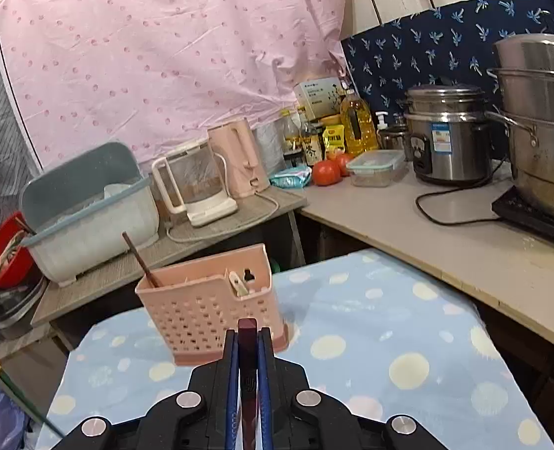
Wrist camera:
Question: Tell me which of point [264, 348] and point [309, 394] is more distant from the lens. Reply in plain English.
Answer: Point [264, 348], by depth.

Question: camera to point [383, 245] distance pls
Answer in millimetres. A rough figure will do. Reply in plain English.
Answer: Somewhere near 568 mm.

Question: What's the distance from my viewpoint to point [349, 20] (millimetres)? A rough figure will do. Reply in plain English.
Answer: Somewhere near 1142 mm.

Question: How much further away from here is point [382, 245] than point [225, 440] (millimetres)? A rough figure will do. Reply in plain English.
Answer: 510 mm farther.

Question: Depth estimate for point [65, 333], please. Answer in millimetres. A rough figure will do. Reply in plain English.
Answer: I'd say 664 mm.

